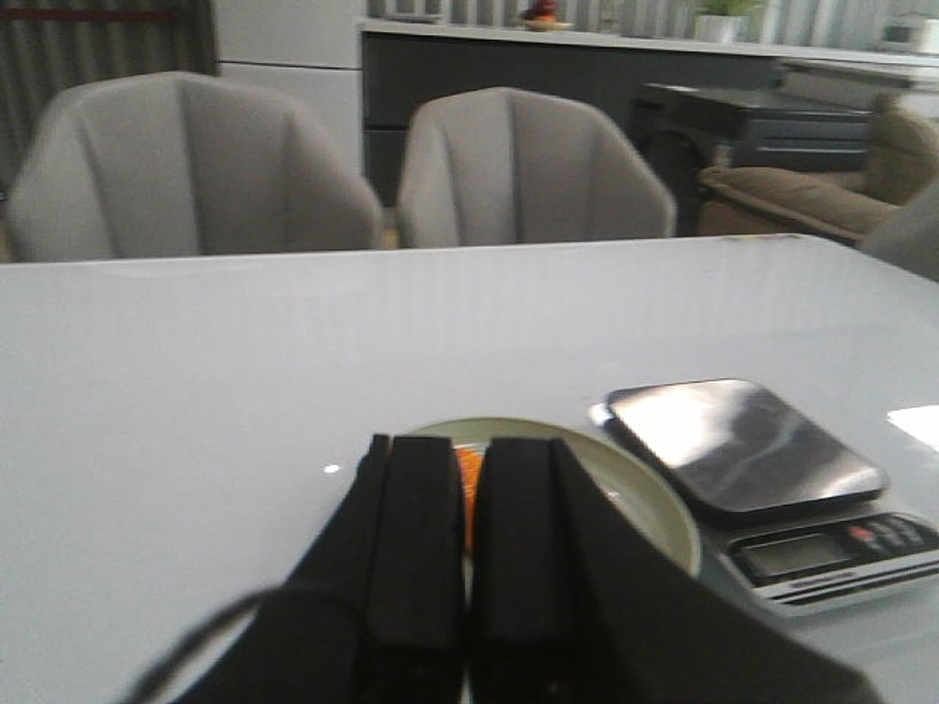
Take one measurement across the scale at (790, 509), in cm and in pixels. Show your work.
Actual size ≈ 19.3 cm
Edge pixels: (679, 384), (875, 597)
Size in the image = √((875 - 679)² + (597 - 384)²) = 289 px
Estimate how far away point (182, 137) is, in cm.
107.1
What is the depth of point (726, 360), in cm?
67.9
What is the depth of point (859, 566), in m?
0.395
